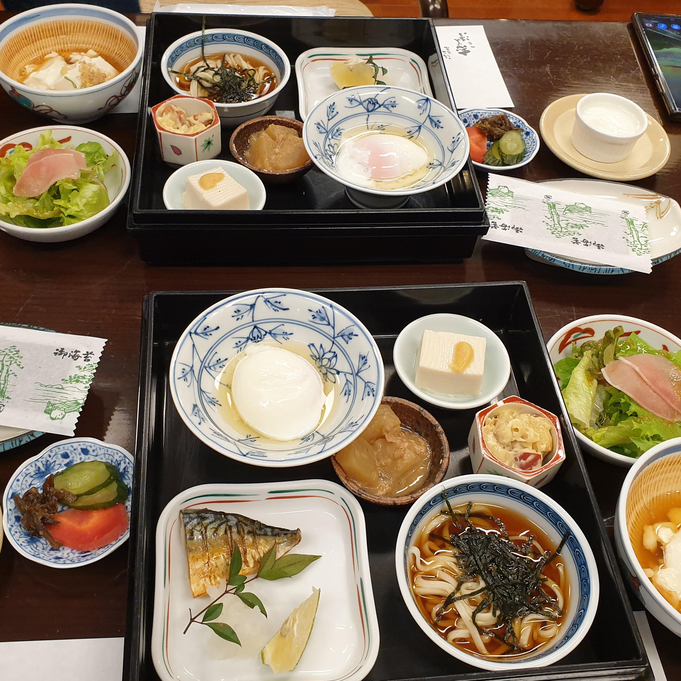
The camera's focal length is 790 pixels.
> Can you estimate how wide the bowl of udon noodles at pixel (496, 573) actually is?
Options: 13cm | 26cm
13cm
> what length is the black lacquer tray at pixel (312, 194)
Options: 17cm | 10cm | 28cm
28cm
> Do you think the black lacquer tray at pixel (312, 194) or the bowl of udon noodles at pixel (496, 573) is closer to the camera?
Options: the black lacquer tray | the bowl of udon noodles
the bowl of udon noodles
> From this vantage point, how far off is the rectangular ceramic plate at pixel (280, 597)?
Options: 10cm | 22cm | 47cm | 99cm
47cm
